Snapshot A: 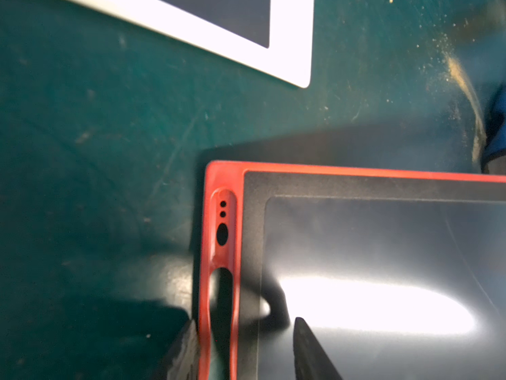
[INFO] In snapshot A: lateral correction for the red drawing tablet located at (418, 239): right
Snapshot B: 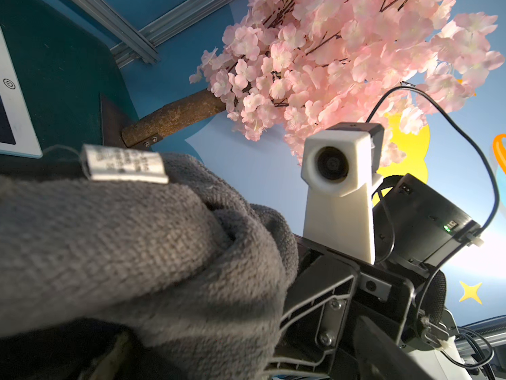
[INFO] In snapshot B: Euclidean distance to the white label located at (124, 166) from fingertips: 7.4 cm
